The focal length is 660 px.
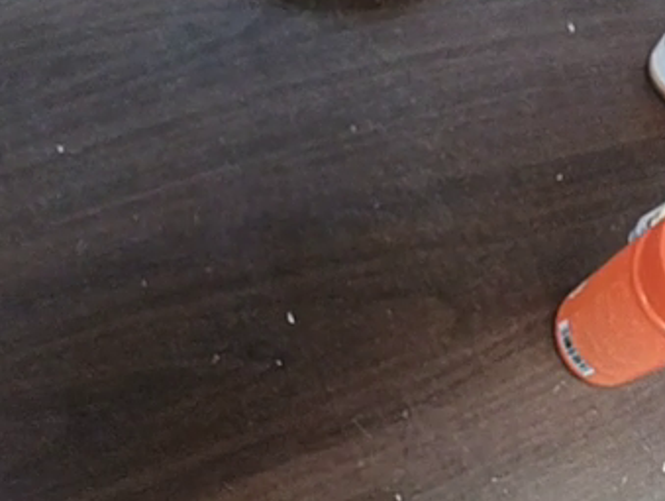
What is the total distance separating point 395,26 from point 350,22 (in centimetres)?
2.7

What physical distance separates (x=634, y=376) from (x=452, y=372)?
8.4 centimetres

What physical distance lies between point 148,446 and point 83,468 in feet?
0.106

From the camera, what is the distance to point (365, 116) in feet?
1.134

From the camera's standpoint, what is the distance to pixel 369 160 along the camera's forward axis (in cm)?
33.6

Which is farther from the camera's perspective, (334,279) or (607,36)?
(607,36)

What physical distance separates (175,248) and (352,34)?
0.158m

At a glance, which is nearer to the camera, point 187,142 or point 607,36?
point 187,142

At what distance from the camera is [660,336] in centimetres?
22.2

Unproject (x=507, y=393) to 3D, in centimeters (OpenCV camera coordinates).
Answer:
(8.0, 6.7, 29.4)

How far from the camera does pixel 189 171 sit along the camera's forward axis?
1.076ft

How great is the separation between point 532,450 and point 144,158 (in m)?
0.238

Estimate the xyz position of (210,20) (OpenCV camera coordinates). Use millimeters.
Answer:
(-73, -132, 365)

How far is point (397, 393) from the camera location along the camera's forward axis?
0.958ft

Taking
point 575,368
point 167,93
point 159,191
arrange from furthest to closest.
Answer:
point 167,93 → point 159,191 → point 575,368

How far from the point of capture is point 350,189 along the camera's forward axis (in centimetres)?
32.9

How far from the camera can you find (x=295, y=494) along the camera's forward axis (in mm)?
273

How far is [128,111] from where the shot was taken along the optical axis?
339 millimetres

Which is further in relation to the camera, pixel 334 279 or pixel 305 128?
pixel 305 128

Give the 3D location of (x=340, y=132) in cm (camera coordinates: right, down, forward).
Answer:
(0.4, -6.1, 34.1)

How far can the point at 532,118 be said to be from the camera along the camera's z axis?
0.352 meters

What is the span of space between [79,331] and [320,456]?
0.410 ft

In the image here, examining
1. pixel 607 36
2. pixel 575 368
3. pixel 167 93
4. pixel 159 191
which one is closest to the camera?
pixel 575 368
